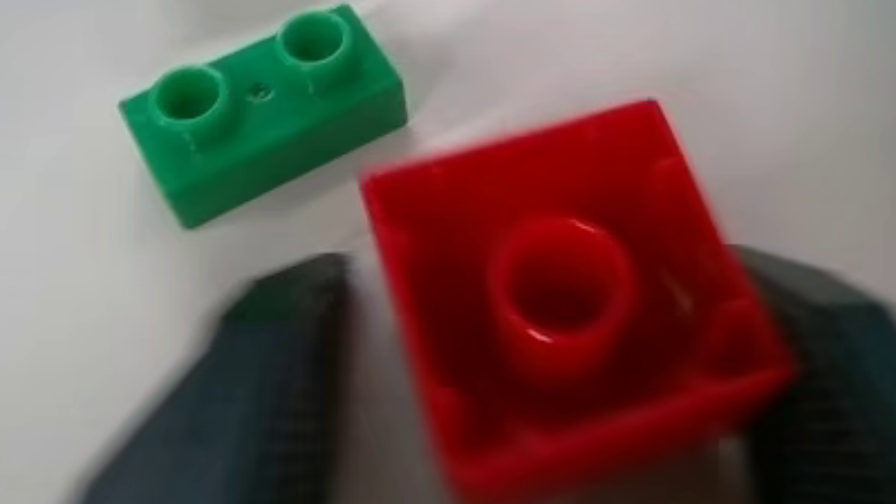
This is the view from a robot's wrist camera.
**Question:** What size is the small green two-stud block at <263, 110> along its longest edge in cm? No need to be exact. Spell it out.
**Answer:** three centimetres

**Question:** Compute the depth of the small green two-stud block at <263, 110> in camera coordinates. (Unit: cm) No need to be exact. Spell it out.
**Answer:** eleven centimetres

